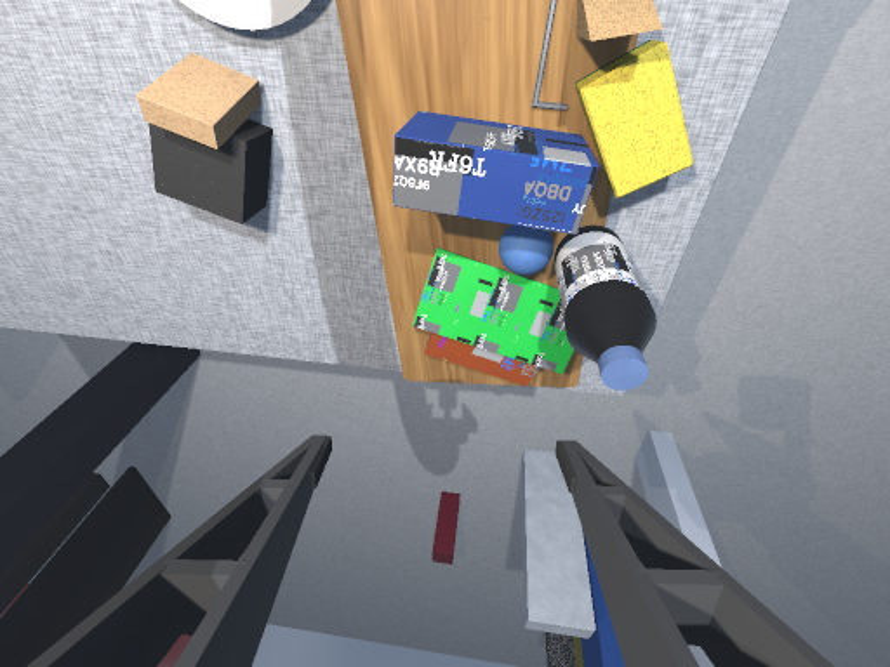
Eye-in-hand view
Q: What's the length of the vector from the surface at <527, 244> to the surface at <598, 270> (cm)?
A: Around 6.8 centimeters.
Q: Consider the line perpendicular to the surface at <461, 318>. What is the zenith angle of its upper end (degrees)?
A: Around 18°.
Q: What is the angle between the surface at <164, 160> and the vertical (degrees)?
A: Around 90°.
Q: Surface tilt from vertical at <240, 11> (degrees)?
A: Around 65°.
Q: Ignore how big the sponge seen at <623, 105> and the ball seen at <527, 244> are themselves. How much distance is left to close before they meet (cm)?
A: Around 6.1 centimeters.
